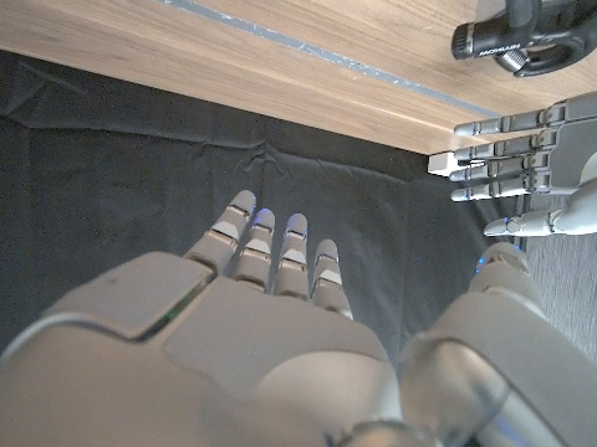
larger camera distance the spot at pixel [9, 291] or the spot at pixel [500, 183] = spot at pixel [9, 291]
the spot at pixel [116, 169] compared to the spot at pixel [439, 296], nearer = spot at pixel [116, 169]
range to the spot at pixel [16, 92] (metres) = 0.488
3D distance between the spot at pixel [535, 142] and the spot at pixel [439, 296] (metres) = 0.547
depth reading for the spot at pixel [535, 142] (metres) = 0.286
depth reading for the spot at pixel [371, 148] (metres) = 0.692
